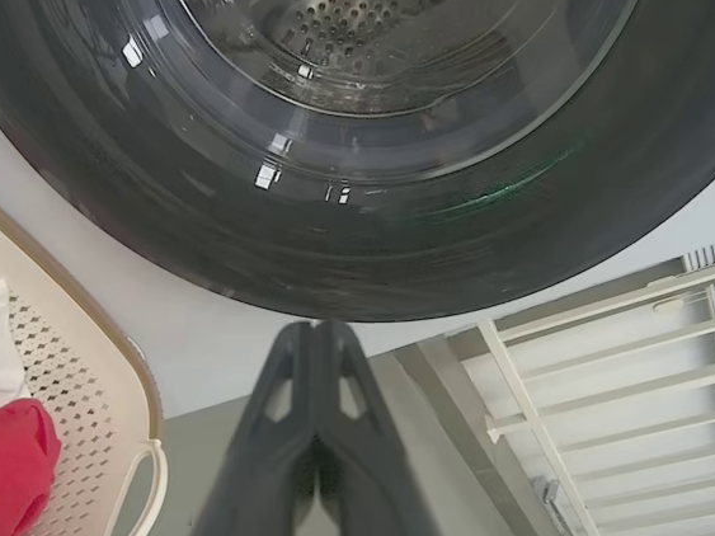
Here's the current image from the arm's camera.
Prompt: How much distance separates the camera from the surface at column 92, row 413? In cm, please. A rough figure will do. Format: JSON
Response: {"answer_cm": 54}

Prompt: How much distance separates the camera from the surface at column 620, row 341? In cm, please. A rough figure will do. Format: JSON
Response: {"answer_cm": 166}

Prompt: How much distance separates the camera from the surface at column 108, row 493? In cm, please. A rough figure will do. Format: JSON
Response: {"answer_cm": 52}

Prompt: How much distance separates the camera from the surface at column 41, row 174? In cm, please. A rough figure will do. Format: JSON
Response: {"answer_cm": 42}

